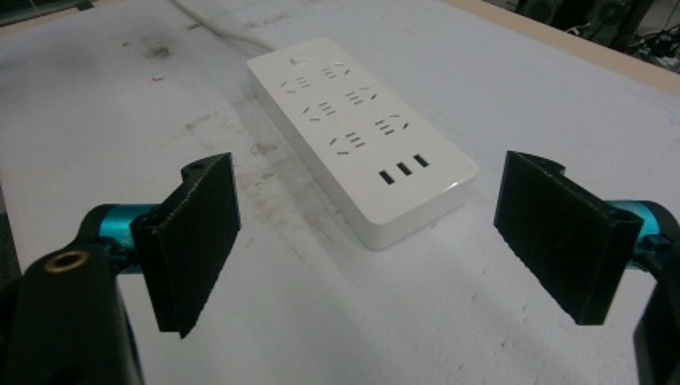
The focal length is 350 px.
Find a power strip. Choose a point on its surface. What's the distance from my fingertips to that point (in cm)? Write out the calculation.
Where the fingertips would meet: at (367, 212), depth ≈ 11.2 cm
Power strip: at (393, 172), depth ≈ 22.4 cm
Forward = object depth − fingertip depth = 22.4 − 11.2 = 11.2 cm
Right of the fingertips ≈ 2.6 cm
Down from the fingertips ≈ -1.9 cm
Total distance = √(forward² + right² + down²) = √(11.2² + 2.6² + (-1.9)²) = 11.7 cm
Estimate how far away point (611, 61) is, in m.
0.361
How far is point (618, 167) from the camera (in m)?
0.262
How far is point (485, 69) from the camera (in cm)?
35.0
